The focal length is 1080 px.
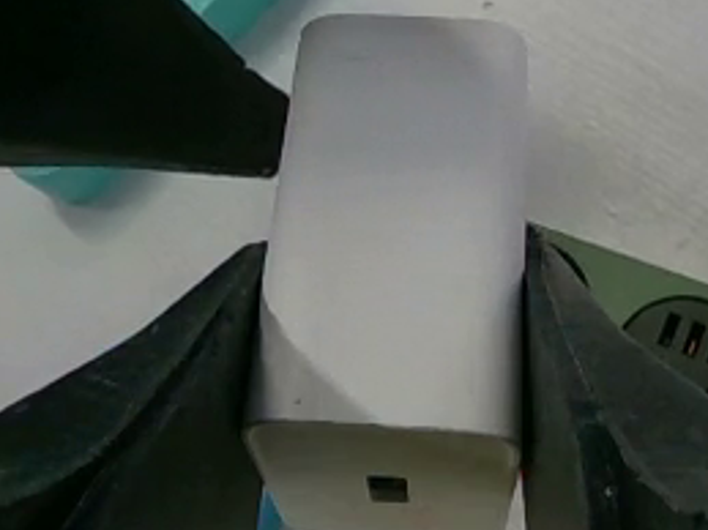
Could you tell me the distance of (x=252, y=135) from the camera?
7.02 inches

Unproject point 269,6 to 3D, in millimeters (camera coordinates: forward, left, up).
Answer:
(372, 30, 91)

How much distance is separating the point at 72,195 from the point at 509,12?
159 millimetres

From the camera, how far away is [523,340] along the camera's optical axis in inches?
4.93

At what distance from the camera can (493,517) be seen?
0.475 ft

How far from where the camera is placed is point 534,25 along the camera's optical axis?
13.33 inches

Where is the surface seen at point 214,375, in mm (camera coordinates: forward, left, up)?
(109, 14, -11)

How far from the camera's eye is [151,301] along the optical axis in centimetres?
35.5

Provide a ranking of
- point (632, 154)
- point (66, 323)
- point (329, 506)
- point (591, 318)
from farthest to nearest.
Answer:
point (66, 323) > point (632, 154) > point (329, 506) > point (591, 318)

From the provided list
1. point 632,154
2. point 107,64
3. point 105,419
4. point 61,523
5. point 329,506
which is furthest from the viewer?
point 632,154

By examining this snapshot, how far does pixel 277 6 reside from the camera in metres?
0.375

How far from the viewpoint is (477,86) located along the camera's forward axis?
0.132 m

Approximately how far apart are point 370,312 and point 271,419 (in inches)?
0.61

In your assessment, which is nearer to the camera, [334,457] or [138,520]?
[138,520]

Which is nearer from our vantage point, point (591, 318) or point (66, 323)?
point (591, 318)

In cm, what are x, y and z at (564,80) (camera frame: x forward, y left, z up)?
(32.9, -6.6, 5.8)

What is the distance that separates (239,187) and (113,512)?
285mm

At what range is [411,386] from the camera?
117 mm

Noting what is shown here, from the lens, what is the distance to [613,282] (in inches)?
10.86

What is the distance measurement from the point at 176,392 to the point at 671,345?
19.4 cm

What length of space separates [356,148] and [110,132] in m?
0.062

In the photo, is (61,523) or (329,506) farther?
(329,506)

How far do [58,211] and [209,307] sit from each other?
0.898 ft
